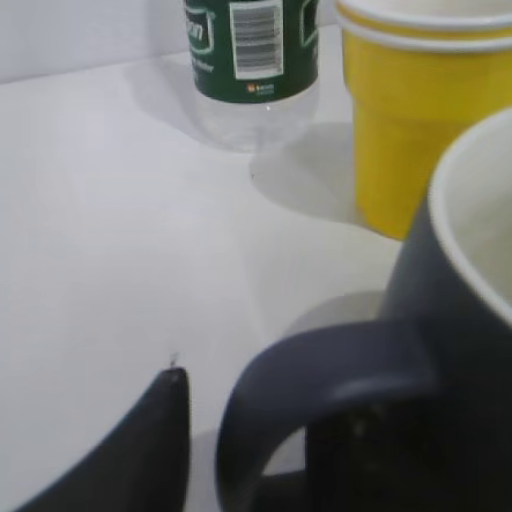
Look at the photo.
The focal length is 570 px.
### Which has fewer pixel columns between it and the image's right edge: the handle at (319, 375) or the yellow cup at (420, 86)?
the yellow cup

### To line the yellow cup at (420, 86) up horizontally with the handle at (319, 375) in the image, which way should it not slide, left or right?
right

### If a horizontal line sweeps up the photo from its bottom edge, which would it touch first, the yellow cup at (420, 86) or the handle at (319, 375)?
the handle

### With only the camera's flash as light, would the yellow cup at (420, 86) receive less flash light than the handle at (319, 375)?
yes

